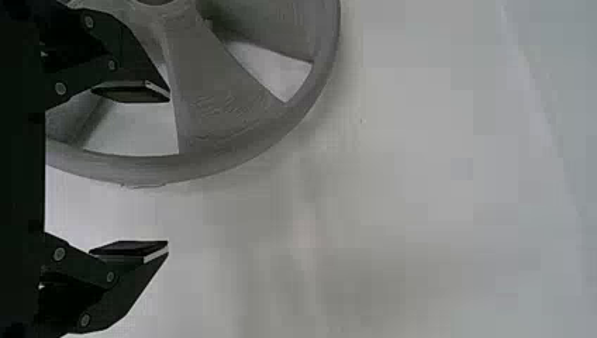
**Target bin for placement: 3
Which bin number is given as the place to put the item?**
Bin 3

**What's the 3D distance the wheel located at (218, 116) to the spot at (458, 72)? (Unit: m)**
My estimate is 0.251 metres.

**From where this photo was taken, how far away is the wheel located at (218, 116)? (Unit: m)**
It's roughly 0.235 metres from the lens.

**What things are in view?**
Gray spoked wheel, black gripper fingers, pale surface

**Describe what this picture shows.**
A black two-fingered gripper reaches in from the left beside a gray spoked wheel lying on a plain, pale surface.

